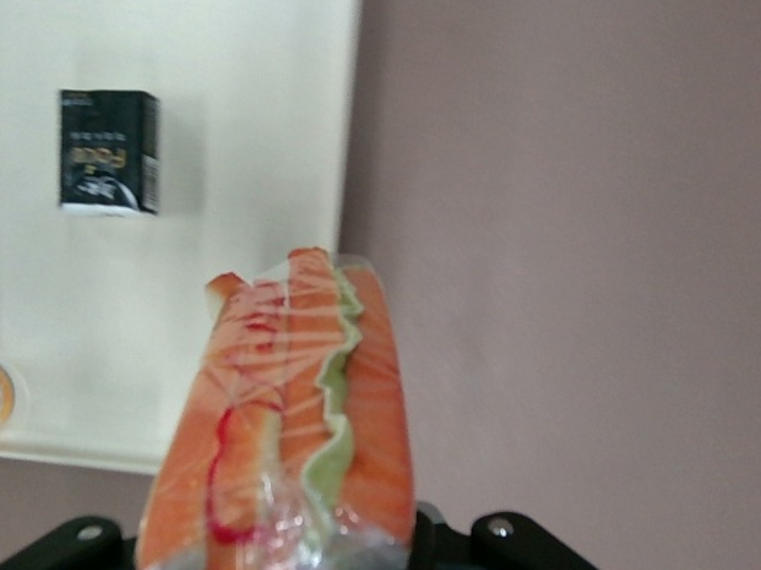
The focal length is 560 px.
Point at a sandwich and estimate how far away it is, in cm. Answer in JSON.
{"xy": [290, 441], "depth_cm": 9.1}
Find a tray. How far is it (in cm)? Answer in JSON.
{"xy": [275, 109], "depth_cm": 35.0}
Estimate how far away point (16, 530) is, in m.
0.37
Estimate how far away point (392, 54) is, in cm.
34.7
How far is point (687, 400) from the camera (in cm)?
35.0
